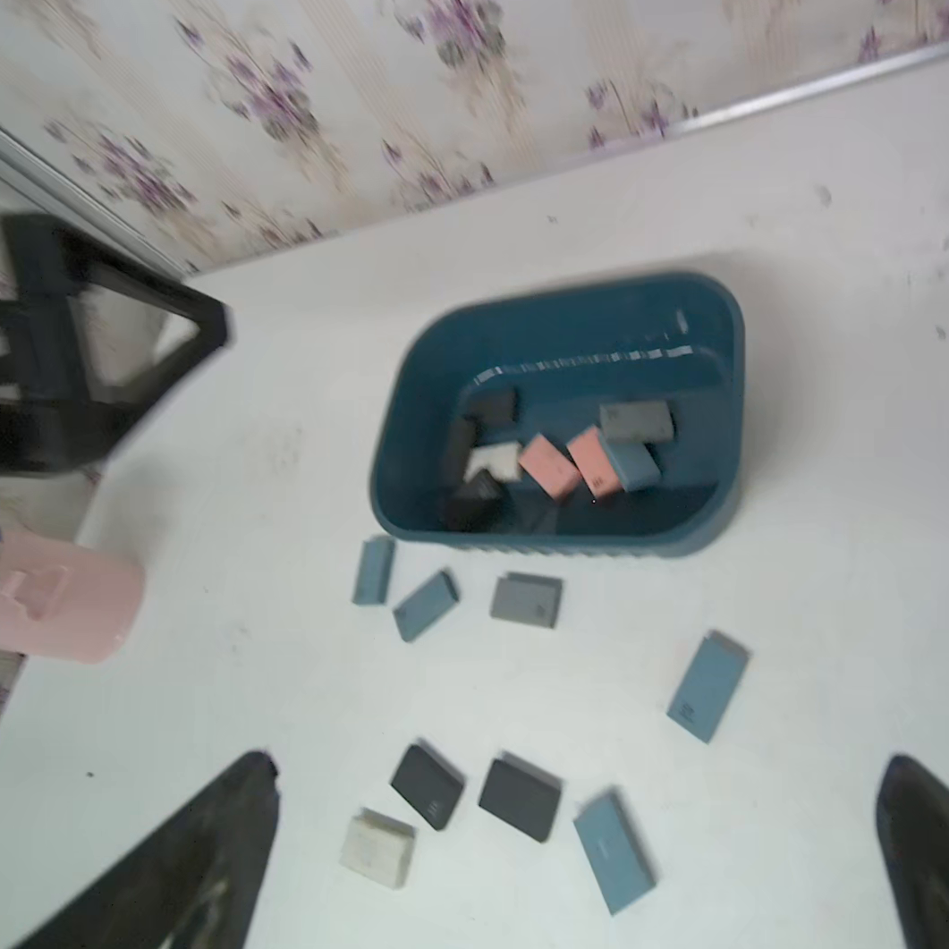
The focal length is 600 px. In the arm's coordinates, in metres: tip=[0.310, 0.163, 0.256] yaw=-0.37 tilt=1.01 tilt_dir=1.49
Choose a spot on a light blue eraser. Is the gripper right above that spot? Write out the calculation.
Light blue eraser: at (430, 600)
Where the gripper would land: (774, 788)
Error right in the image ~ -0.211 m
Error up in the image ~ 0.105 m
Image right, in the arm's axes = (cos(yaw), sin(yaw)) = (cos(-0.37), sin(-0.37)) = (0.932, -0.362)
Image up, in the arm's axes = (-sin(yaw), cos(yaw)) = (0.362, 0.932)
Move = error right * image right + error up * image up = -0.211 * (0.932, -0.362) + 0.105 * (0.362, 0.932) = (-0.159, 0.174) m
New position = tip + move = (0.310, 0.163) + (-0.159, 0.174) = (0.151, 0.337) m
Length of the move = sqrt((-0.159)**2 + 0.174**2) = 0.236 m
Lined up (within 0.02 m)? 0.236 >= 0.02, so no
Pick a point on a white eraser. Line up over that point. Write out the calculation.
White eraser: at (377, 854)
Where the gripper would land: (774, 788)
Error right in the image ~ -0.233 m
Error up in the image ~ -0.036 m
Image right, in the arm's axes = (cos(yaw), sin(yaw)) = (cos(-0.37), sin(-0.37)) = (0.932, -0.362)
Image up, in the arm's axes = (-sin(yaw), cos(yaw)) = (0.362, 0.932)
Move = error right * image right + error up * image up = -0.233 * (0.932, -0.362) + (-0.036) * (0.362, 0.932) = (-0.230, 0.051) m
New position = tip + move = (0.310, 0.163) + (-0.230, 0.051) = (0.080, 0.214) m
Length of the move = sqrt((-0.230)**2 + 0.051**2) = 0.236 m
Lined up already (within 0.02 m)? 0.236 >= 0.02, so no
